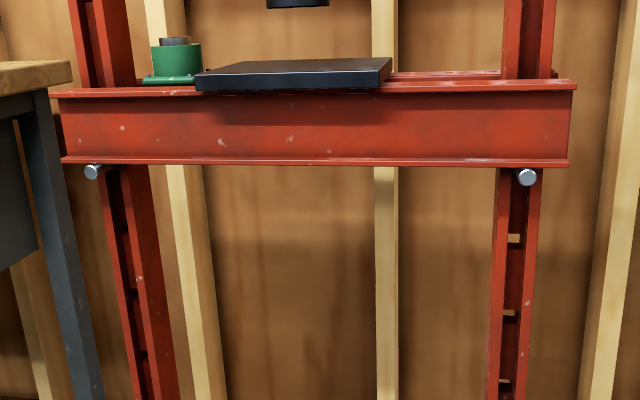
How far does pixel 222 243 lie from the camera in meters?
1.249

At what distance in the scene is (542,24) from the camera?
0.646 metres

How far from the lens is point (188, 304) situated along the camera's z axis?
120.9cm

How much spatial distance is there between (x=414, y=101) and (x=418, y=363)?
0.749 m

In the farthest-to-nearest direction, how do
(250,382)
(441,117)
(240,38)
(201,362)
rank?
(250,382), (201,362), (240,38), (441,117)

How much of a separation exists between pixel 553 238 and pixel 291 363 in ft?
2.057

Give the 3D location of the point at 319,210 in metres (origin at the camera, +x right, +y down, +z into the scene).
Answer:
(-0.001, 0.021, 1.180)

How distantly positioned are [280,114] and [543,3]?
32.4 centimetres

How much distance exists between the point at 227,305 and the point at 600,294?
0.761 m

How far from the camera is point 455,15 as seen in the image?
3.325 ft

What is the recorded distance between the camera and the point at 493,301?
2.495 feet

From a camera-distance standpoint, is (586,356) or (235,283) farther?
(235,283)

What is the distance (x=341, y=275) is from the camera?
1216mm

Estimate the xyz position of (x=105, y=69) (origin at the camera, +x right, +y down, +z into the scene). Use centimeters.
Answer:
(-28.5, -17.3, 76.6)

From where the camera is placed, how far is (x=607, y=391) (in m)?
1.082

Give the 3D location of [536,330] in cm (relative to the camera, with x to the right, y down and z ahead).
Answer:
(43.8, 26.4, 116.8)

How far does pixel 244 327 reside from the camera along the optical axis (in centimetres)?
130.5

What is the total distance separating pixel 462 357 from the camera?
4.002 ft

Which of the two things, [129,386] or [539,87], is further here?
[129,386]

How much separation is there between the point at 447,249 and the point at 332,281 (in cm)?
25.1

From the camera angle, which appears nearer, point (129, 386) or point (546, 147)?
point (546, 147)

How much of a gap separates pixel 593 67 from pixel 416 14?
318mm

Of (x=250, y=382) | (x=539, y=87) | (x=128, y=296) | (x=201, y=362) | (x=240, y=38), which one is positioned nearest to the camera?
(x=539, y=87)
